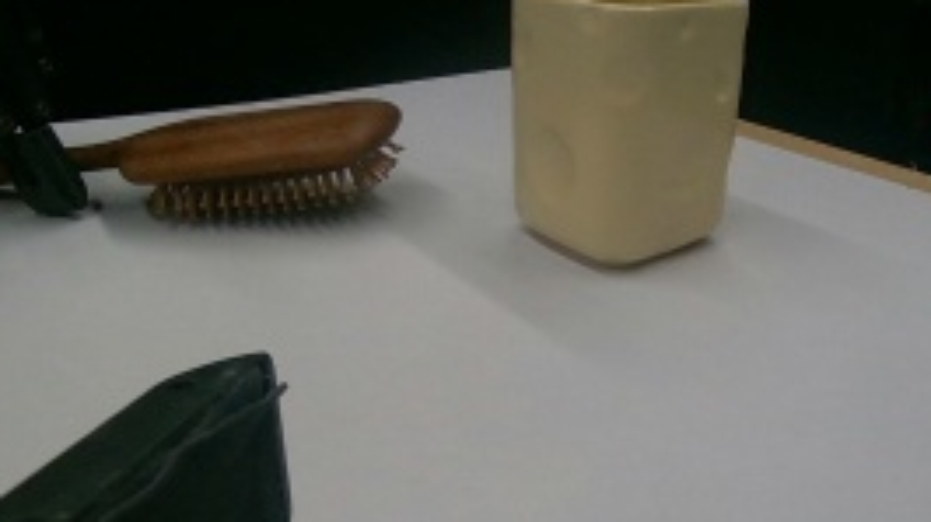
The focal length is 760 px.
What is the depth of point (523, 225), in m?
0.383
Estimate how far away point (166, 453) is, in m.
0.066
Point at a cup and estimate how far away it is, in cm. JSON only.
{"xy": [624, 117], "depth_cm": 30.0}
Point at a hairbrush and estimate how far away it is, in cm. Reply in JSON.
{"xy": [253, 148], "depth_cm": 36.1}
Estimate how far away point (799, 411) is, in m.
0.252
